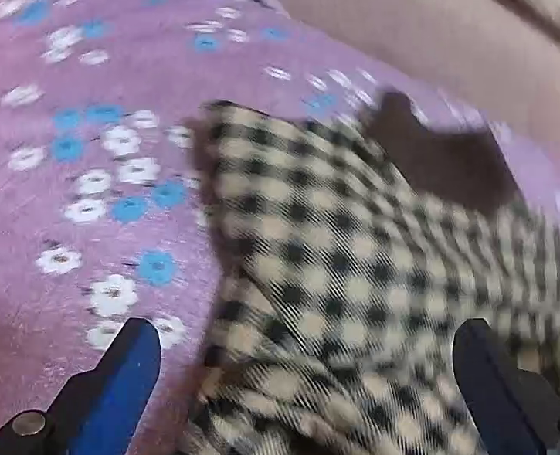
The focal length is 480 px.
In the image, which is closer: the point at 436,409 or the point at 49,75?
the point at 436,409

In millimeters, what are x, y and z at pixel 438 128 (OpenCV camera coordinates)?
(167, -104, 475)

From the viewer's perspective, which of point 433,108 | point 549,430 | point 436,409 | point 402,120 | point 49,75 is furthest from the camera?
point 433,108

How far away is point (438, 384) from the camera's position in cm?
25.5

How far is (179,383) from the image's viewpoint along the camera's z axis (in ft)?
0.714

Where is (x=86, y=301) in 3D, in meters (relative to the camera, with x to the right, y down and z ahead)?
(-0.097, 0.038, 0.222)

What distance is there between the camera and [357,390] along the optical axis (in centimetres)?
22.6

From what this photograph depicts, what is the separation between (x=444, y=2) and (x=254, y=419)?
557 millimetres

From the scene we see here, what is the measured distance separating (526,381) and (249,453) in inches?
5.69

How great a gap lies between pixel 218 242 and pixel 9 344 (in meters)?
0.135

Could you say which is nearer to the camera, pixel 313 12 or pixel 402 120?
pixel 402 120

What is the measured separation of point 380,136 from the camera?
383 mm

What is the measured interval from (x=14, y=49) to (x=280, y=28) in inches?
11.63

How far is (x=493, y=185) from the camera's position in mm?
425

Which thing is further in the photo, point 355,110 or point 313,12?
point 313,12

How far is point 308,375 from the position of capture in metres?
0.222

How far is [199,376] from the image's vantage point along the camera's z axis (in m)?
0.224

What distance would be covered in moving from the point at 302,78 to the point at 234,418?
333 millimetres

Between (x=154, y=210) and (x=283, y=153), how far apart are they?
3.39 inches

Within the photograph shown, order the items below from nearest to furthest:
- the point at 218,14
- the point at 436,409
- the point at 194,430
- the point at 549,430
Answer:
the point at 549,430
the point at 194,430
the point at 436,409
the point at 218,14

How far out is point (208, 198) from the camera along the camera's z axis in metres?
0.298

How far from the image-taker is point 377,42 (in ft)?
1.905

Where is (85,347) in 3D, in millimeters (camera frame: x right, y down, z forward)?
(-93, 57, 207)
